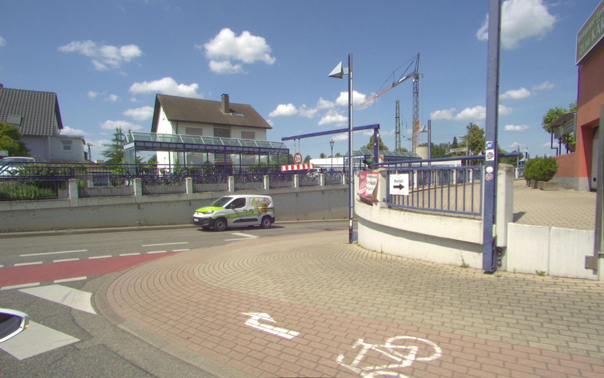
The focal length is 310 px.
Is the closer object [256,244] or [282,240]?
[256,244]

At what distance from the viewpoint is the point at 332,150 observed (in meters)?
32.1

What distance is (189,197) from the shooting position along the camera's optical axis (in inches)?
666

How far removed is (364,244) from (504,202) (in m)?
4.14

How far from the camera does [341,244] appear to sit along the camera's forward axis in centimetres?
963

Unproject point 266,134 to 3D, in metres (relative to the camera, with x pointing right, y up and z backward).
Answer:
(-4.66, 7.54, -40.31)

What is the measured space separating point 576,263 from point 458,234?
145 centimetres

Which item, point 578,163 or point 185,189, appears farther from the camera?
point 185,189

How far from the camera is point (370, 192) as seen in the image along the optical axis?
7066 millimetres

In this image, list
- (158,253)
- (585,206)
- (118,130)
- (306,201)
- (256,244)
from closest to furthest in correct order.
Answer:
(585,206), (158,253), (256,244), (306,201), (118,130)

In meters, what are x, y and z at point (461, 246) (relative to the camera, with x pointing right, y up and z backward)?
(2.61, -0.81, -5.06)

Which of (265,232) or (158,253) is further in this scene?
(265,232)

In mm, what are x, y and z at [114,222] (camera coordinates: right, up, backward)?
(-8942, -1249, -14684)

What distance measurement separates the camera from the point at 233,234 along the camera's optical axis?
14.2 metres

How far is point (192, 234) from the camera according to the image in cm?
1386

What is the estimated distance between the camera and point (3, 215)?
12.3 m

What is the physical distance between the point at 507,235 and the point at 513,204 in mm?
464

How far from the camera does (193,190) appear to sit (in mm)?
17081

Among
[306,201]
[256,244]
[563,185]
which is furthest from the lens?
[306,201]

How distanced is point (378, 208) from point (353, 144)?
3100 mm

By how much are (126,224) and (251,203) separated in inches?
240

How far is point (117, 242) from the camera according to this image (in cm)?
1074

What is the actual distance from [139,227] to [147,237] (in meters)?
3.01
